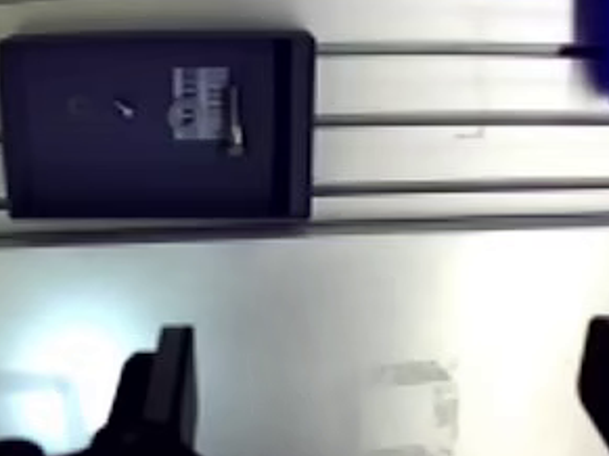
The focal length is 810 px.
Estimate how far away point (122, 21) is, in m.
0.52
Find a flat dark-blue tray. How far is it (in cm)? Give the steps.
Location: (72, 172)
Edge pixels: (1, 126), (312, 126)
Size in pixels = 312 - 1 = 311 px
Real size ≈ 21.0 cm
Depth = focal length × real size / size in pixels = 810 × 21.0 / 311 = 54.7 cm
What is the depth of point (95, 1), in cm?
51.8
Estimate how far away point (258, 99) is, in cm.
53.7
